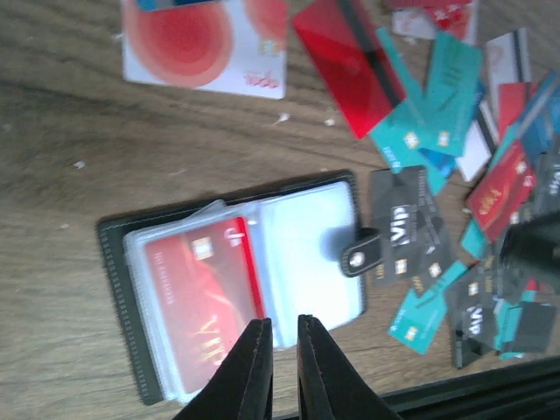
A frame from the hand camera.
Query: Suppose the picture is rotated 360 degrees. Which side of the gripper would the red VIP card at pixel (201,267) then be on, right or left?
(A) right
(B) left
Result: B
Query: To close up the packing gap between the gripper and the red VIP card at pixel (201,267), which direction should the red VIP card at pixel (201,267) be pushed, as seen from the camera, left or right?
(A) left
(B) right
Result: B
